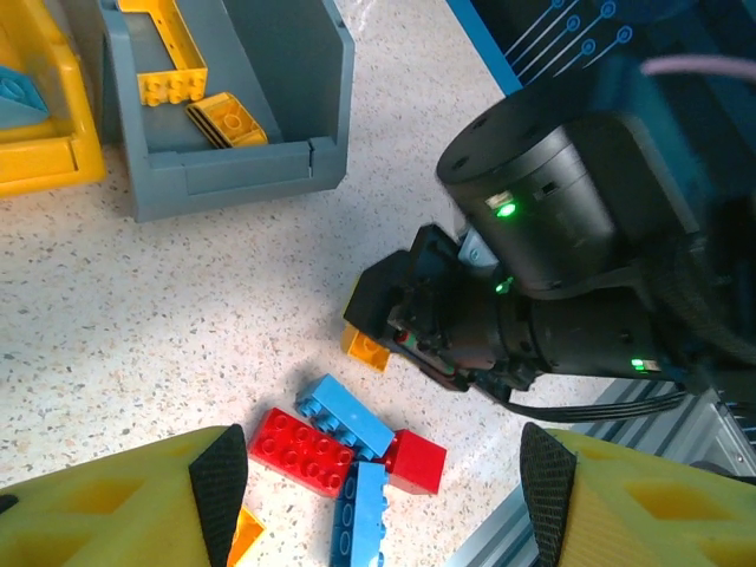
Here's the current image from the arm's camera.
Question: Where's the loose legos at (295, 447) relative to the claw, left or right?
Answer: left

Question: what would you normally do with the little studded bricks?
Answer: snap them together to build things

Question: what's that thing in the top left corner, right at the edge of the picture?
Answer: a yellow plastic bin

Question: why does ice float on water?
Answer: ice is less dense than liquid water, so it floats.

Question: what's the forward distance to the loose legos at (295, 447) from the fingertips along the tool axis
Measure in millimeters. Number only.
Answer: 143

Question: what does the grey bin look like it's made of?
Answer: plastic

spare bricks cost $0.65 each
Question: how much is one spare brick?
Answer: one spare brick costs $0.65.

